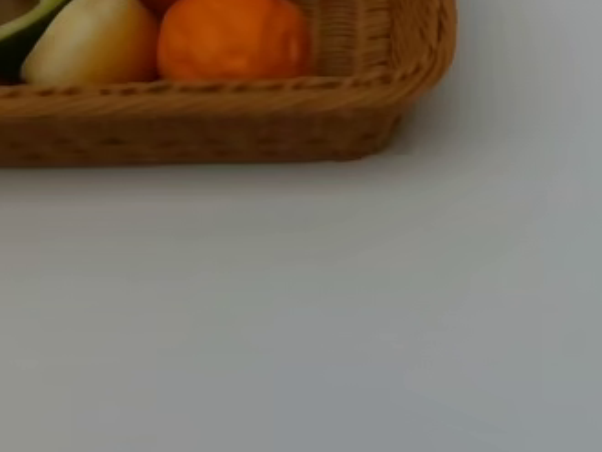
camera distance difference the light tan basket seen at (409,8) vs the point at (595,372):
135mm
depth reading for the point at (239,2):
514mm
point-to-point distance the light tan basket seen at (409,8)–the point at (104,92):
170mm
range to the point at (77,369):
464mm
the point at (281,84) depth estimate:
478mm
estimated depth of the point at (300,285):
482mm
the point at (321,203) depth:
518mm
